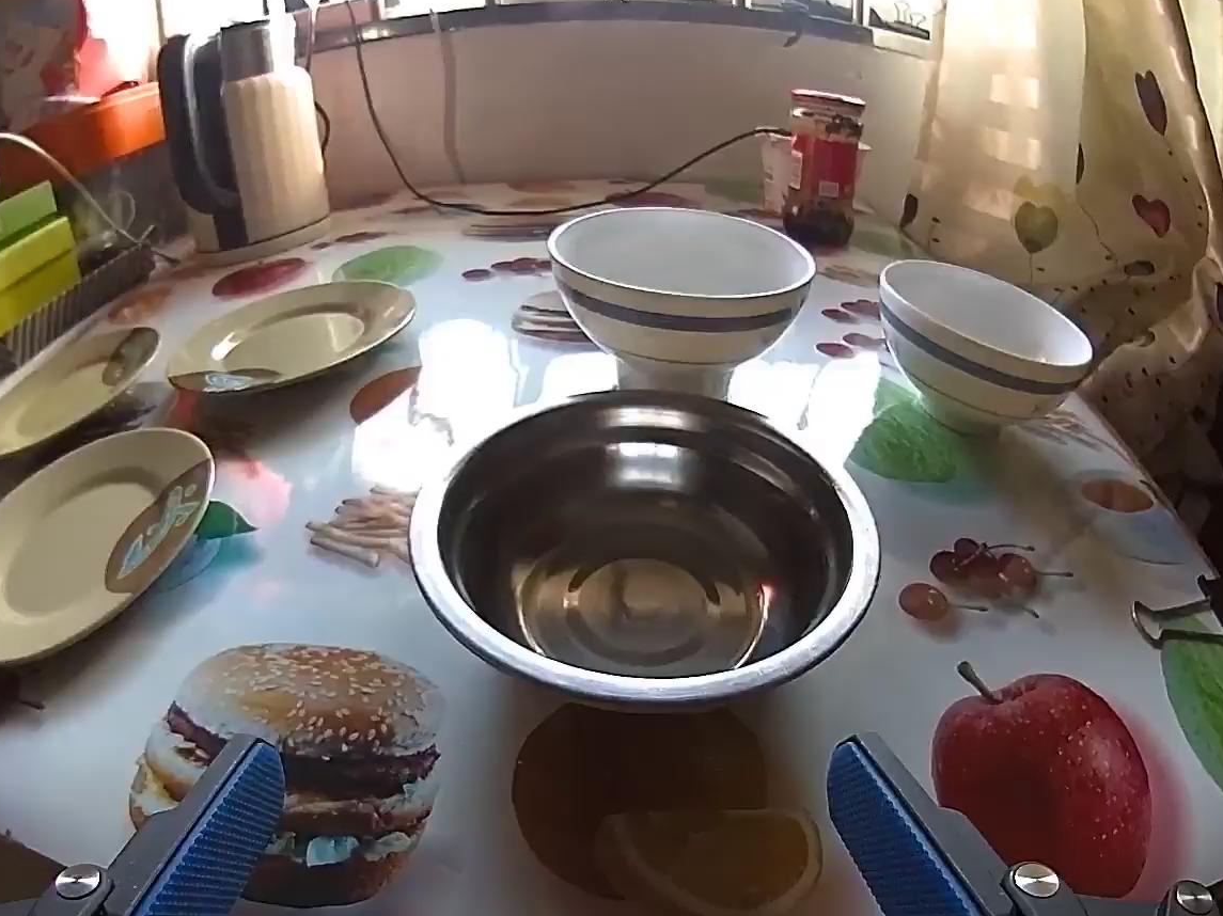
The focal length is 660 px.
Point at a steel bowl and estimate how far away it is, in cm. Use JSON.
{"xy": [646, 551], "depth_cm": 21.5}
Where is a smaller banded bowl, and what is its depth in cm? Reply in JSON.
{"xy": [986, 348], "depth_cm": 21.1}
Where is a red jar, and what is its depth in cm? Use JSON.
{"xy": [826, 167], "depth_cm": 44.4}
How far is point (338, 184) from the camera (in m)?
0.691
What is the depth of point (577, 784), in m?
0.160
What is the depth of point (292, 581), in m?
0.218
